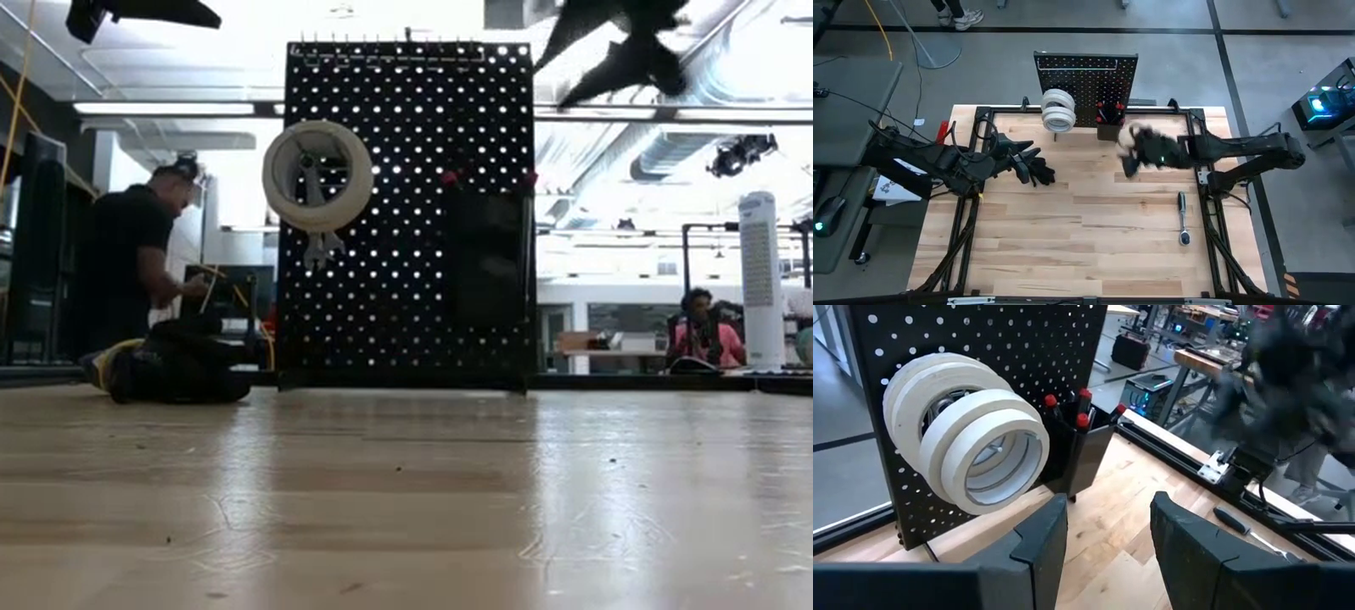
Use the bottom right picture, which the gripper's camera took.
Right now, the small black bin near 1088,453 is 29.3 cm from the gripper tips.
